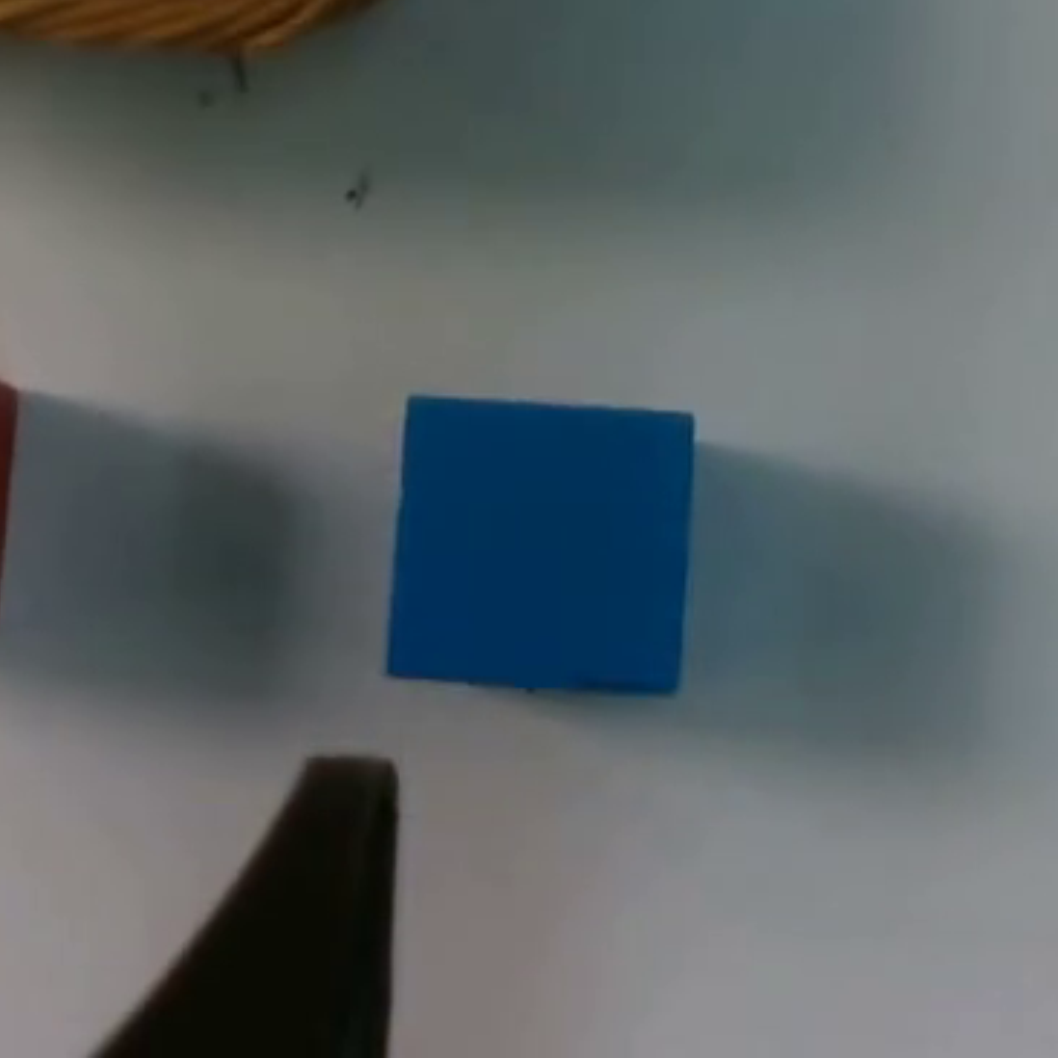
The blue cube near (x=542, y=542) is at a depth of 30.3 centimeters.
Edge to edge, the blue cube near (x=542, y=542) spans 5.0 centimeters.
